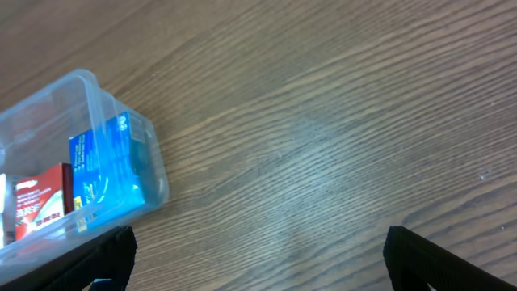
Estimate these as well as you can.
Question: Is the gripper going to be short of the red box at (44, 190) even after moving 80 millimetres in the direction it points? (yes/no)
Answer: yes

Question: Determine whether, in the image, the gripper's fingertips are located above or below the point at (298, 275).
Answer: The gripper's fingertips appear above the point at (298, 275) in the image.

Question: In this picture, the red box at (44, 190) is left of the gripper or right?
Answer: It's left for the red box at (44, 190).

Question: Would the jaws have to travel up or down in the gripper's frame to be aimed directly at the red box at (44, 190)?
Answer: It's down in the gripper's frame.

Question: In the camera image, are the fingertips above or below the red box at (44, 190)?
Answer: In the camera image, the fingertips are below the red box at (44, 190).

